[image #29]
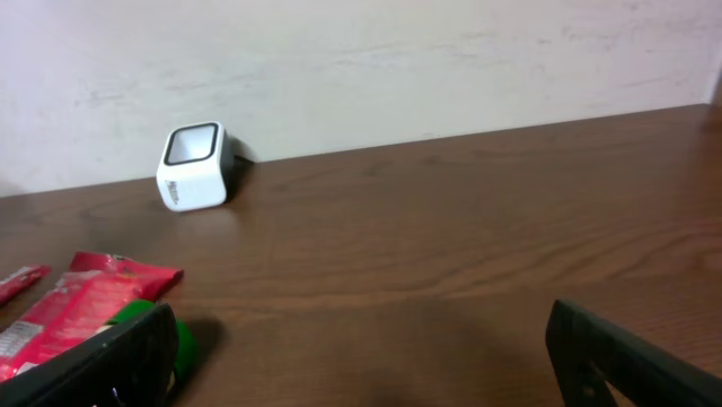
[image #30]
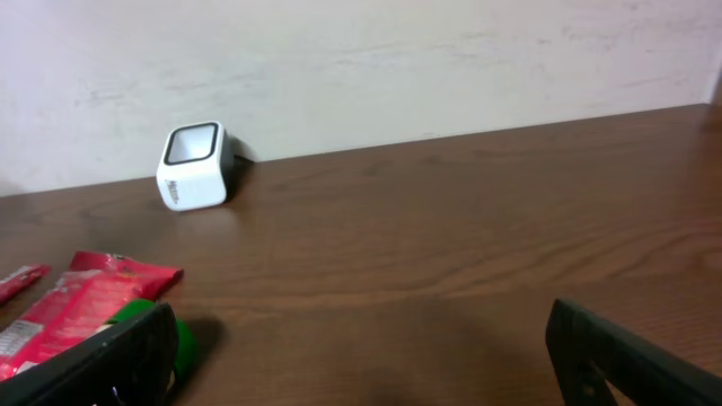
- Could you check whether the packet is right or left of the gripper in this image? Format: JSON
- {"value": "left"}
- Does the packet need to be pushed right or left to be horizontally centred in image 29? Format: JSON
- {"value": "right"}
